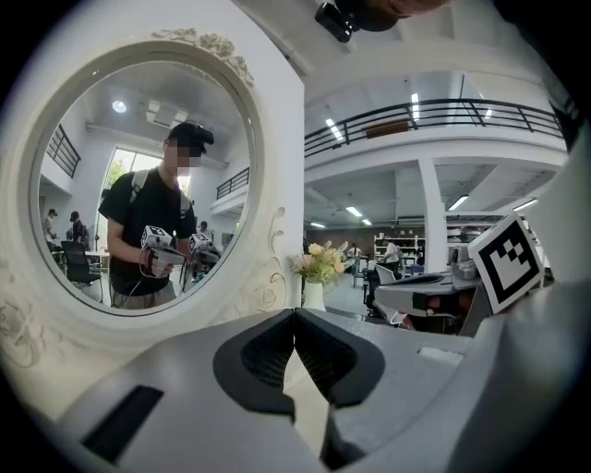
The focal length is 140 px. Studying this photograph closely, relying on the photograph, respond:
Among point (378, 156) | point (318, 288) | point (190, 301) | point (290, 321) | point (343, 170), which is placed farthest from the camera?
point (343, 170)

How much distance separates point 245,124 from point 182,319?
43.6cm

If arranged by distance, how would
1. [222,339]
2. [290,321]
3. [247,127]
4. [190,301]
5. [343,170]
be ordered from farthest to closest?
[343,170] > [247,127] > [190,301] > [290,321] > [222,339]

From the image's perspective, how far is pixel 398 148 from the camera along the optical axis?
1.653 meters

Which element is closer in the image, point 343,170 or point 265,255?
point 265,255

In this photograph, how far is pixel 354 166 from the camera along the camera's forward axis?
83.62 inches

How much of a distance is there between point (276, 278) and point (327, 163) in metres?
2.672

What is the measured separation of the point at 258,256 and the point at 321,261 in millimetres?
181

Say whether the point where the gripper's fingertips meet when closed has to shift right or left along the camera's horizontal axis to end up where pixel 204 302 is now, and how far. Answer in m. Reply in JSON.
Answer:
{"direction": "left", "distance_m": 0.157}

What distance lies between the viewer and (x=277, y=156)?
0.340 m

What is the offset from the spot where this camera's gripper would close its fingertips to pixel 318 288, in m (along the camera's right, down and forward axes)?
(0.061, 0.102, 0.286)

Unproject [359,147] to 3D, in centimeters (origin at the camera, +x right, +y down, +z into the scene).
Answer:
(110.3, -152.7, 200.8)

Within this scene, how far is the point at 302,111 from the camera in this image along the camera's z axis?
0.551 m

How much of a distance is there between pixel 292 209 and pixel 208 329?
0.421 m

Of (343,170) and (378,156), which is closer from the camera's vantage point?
(378,156)

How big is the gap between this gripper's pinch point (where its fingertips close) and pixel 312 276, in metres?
0.289

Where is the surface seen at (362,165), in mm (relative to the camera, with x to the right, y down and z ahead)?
(1120, -1179, 2032)

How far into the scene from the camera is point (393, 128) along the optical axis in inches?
72.86

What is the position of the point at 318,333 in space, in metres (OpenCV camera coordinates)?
(0.014, 0.059, 0.074)

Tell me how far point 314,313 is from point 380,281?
5.640ft

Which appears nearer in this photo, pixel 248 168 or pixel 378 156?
pixel 248 168

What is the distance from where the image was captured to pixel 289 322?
0.092 m

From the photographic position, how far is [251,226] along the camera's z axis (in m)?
0.281

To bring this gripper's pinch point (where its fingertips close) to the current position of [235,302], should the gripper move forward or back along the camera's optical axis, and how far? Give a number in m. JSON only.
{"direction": "forward", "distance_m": 0.142}

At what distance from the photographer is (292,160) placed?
0.453m

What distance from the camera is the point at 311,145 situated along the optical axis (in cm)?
298.5

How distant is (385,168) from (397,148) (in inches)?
15.09
